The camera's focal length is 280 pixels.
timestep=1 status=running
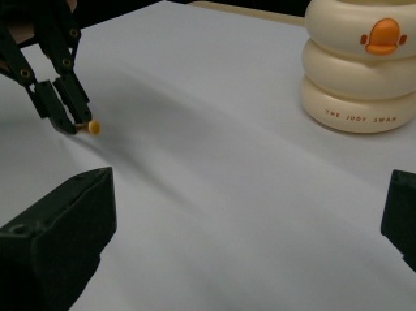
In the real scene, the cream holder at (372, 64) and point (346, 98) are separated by 3.2 centimeters, point to point.
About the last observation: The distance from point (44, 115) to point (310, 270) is 19.8 centimeters.
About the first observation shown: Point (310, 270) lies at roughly 15.8 centimeters from the camera.
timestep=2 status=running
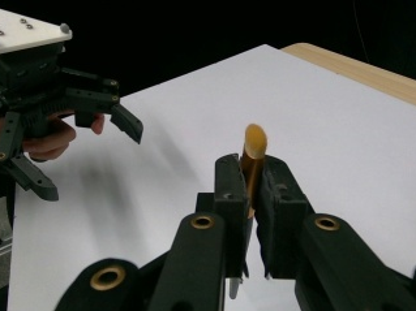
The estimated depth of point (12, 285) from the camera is 27.6 centimeters.
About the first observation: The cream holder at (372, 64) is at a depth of 19.3 centimeters.
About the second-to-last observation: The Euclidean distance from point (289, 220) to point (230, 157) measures 7.7 centimeters.
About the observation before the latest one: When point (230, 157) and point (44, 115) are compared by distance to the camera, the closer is point (44, 115).
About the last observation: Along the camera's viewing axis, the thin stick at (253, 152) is 8.9 centimeters out.
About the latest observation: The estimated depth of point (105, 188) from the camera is 35.5 centimeters.
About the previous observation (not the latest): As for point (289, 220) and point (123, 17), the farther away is point (123, 17).
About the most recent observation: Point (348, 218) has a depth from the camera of 25.8 centimeters.
